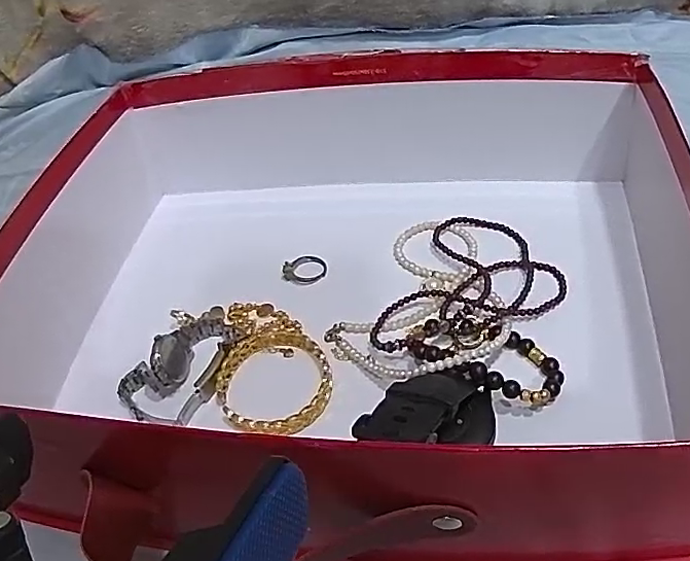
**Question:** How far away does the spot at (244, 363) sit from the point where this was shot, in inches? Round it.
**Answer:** 12

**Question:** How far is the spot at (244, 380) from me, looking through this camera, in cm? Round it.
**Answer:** 31

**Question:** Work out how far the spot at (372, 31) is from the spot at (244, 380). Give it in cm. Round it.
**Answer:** 34

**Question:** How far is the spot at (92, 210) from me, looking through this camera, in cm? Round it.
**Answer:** 37

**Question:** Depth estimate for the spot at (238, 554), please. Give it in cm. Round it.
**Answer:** 8

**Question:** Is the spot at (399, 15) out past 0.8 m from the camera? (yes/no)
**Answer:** no

